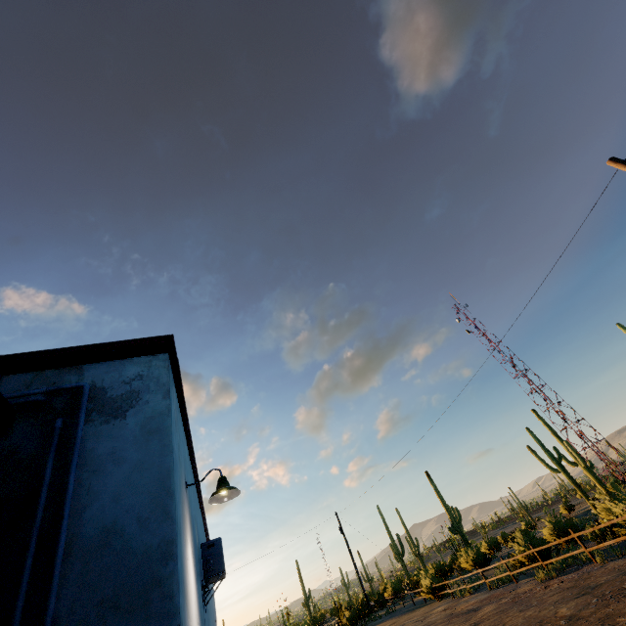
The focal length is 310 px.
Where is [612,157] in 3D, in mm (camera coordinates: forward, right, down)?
(8406, 8052, -4164)

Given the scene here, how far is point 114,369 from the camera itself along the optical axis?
3975 millimetres

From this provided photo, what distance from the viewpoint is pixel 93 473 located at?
309 centimetres

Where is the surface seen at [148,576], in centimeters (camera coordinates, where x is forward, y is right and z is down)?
(262, -138, 220)

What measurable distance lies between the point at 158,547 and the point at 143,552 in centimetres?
12

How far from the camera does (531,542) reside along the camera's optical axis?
15.2 meters

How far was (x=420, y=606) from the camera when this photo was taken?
23000mm

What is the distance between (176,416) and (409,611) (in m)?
29.1

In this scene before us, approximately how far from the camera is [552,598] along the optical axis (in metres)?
8.60

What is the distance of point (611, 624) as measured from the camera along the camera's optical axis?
5.16 m

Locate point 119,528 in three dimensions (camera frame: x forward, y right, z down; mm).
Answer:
(2814, -1737, 1939)

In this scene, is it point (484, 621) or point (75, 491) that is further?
point (484, 621)

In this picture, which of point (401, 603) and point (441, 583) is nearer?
point (441, 583)

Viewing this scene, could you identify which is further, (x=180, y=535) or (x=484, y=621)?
(x=484, y=621)

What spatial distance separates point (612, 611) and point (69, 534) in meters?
8.80

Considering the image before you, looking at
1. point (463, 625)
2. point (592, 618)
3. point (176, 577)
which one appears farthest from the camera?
point (463, 625)

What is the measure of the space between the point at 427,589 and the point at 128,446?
88.9 feet

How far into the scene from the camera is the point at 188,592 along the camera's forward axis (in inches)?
129

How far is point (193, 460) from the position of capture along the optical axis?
6633 millimetres

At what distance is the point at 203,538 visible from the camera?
8.85 m

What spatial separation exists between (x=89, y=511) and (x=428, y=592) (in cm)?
2700

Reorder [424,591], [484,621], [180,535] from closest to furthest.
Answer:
[180,535], [484,621], [424,591]

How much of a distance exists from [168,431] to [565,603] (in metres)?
10.2
